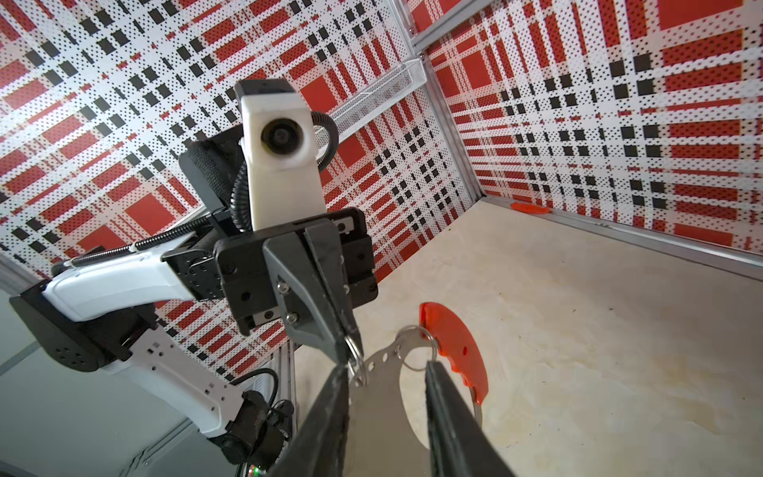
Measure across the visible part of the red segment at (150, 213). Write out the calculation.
Physical size ≈ 6.6 cm
Edge pixels: (139, 224), (161, 204)
Apparent size = √((161 − 139)² + (224 − 204)²) = 30 px
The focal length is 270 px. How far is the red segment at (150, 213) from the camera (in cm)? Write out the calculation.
Depth = focal length × physical size / apparent size = 270 × 6.6 / 30 = 59.4 cm
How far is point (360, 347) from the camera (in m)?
0.121
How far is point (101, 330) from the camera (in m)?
0.330
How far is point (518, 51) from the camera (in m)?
0.508
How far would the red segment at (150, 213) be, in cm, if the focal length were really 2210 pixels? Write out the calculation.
Depth = focal length × physical size / apparent size = 2210 × 6.6 / 30 = 486.2 cm
